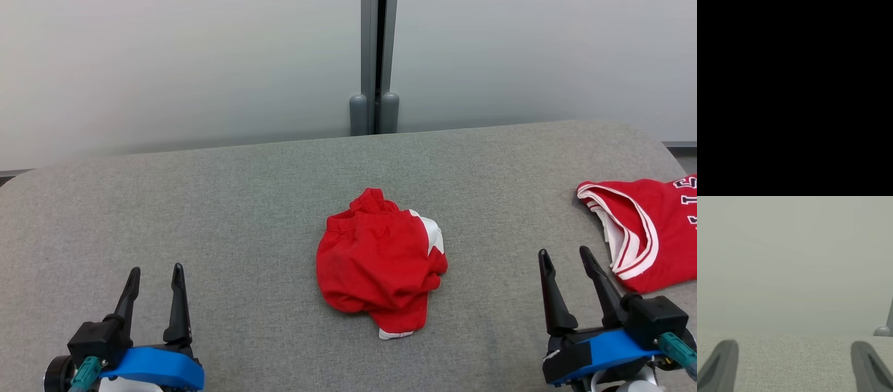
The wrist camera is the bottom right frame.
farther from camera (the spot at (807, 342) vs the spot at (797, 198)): spot at (797, 198)
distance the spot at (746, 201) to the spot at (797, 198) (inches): 4.1
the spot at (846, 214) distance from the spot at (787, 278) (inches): 7.4
